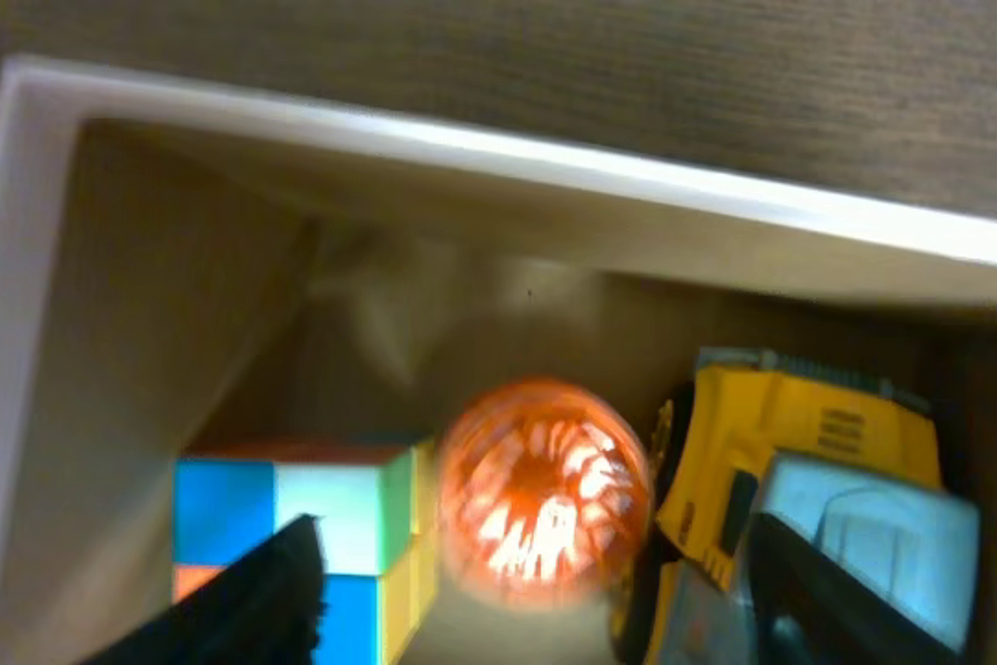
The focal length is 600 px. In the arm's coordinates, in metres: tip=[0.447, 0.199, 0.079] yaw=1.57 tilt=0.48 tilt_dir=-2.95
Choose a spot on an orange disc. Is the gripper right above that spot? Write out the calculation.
Orange disc: pixel (545, 471)
Going straight down, the gripper lands at: (538, 483)
Error right in the image ≈ 0.002 m
Error up in the image ≈ 0.003 m
Image right, in the arm's axes = (cos(yaw), sin(yaw)) = (cos(1.57), sin(1.57)) = (0.001, 1.000)
Image up, in the arm's axes = (-sin(yaw), cos(yaw)) = (-1.000, 0.001)
Move = error right * image right + error up * image up = 0.002 * (0.001, 1.000) + 0.003 * (-1.000, 0.001) = (-0.003, 0.002) m
New position = tip + move = (0.447, 0.199) + (-0.003, 0.002) = (0.444, 0.201) m
Distance to move = sqrt((-0.003)^2 + 0.002^2) = 0.004 m
Lined up (within 0.02 m)? 0.004 < 0.02, so yes
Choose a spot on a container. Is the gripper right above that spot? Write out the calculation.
Container: pixel (270, 266)
Going straight down, the gripper lands at: (538, 483)
Error right in the image ≈ -0.077 m
Error up in the image ≈ 0.056 m
Image right, in the arm's axes = (cos(yaw), sin(yaw)) = (cos(1.57), sin(1.57)) = (0.001, 1.000)
Image up, in the arm's axes = (-sin(yaw), cos(yaw)) = (-1.000, 0.001)
Move = error right * image right + error up * image up = -0.077 * (0.001, 1.000) + 0.056 * (-1.000, 0.001) = (-0.056, -0.077) m
New position = tip + move = (0.447, 0.199) + (-0.056, -0.077) = (0.391, 0.122) m
Distance to move = sqrt((-0.056)^2 + (-0.077)^2) = 0.095 m
Lined up (within 0.02 m)? 0.095 >= 0.02, so no
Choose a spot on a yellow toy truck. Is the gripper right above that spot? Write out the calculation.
Yellow toy truck: pixel (770, 407)
Going straight down, the gripper lands at: (538, 483)
Error right in the image ≈ 0.051 m
Error up in the image ≈ 0.021 m
Image right, in the arm's axes = (cos(yaw), sin(yaw)) = (cos(1.57), sin(1.57)) = (0.001, 1.000)
Image up, in the arm's axes = (-sin(yaw), cos(yaw)) = (-1.000, 0.001)
Move = error right * image right + error up * image up = 0.051 * (0.001, 1.000) + 0.021 * (-1.000, 0.001) = (-0.021, 0.051) m
New position = tip + move = (0.447, 0.199) + (-0.021, 0.051) = (0.426, 0.250) m
Distance to move = sqrt((-0.021)^2 + 0.051^2) = 0.055 m
Lined up (within 0.02 m)? 0.055 >= 0.02, so no
